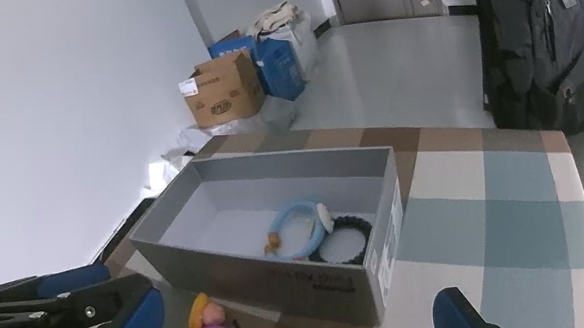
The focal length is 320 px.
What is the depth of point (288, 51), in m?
1.373
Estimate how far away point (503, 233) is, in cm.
19.2
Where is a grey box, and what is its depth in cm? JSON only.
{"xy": [202, 234], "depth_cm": 29.1}
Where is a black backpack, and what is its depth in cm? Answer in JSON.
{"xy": [540, 69], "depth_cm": 31.2}
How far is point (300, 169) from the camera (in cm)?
24.3
